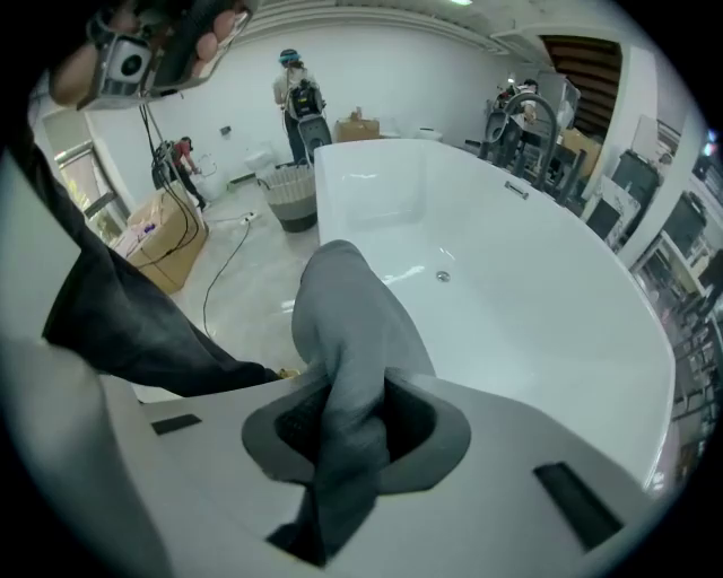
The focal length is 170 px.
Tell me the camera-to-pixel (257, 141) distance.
around 2132 mm
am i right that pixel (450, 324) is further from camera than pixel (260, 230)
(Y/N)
N
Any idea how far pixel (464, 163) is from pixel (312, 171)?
around 942 mm
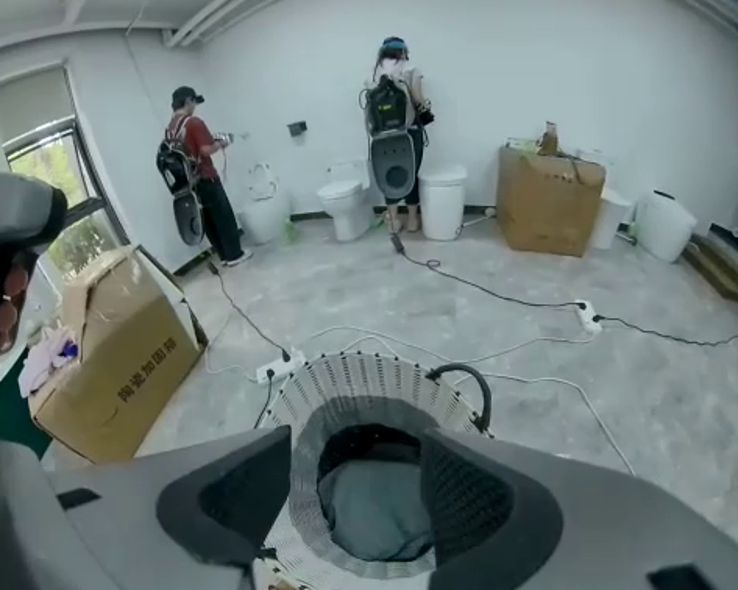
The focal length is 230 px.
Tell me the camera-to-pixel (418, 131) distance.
around 1521 mm
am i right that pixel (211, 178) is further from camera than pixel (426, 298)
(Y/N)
Y
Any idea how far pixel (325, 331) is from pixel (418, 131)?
around 1512 mm
